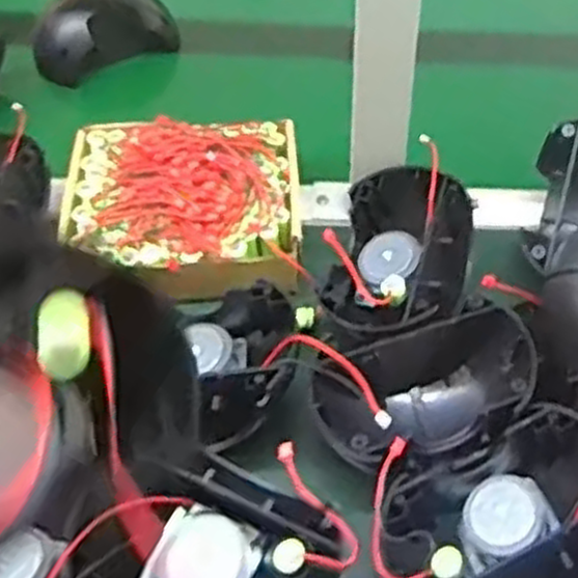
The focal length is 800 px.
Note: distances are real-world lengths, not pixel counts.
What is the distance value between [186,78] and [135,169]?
25.8cm

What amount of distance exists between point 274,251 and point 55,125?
0.350 meters

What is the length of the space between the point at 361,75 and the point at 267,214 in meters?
0.124

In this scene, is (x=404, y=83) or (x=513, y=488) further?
(x=404, y=83)

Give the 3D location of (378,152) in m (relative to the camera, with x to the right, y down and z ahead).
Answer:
(0.065, -0.100, 0.572)

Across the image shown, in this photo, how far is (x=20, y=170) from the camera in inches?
24.00

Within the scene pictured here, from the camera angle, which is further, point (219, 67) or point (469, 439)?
point (219, 67)

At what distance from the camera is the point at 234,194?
1.886 feet

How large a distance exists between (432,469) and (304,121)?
507mm

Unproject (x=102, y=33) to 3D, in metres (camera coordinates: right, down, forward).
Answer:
(-0.171, -0.236, 0.736)

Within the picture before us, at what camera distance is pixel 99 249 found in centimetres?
56.5

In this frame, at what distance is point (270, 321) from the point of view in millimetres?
550

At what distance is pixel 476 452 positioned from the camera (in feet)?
1.577

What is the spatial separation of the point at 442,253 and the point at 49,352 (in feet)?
1.180

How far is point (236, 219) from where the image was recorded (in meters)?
0.572

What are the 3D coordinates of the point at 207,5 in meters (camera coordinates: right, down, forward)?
(-0.107, -0.363, 1.003)

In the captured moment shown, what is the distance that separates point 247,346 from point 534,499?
205 mm

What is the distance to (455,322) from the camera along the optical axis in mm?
508

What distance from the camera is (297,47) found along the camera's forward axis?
83.3 cm

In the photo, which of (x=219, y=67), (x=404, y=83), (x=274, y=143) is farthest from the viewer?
(x=219, y=67)

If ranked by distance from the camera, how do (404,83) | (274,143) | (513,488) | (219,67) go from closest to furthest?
(513,488) < (404,83) < (274,143) < (219,67)

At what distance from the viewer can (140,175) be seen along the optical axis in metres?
0.597
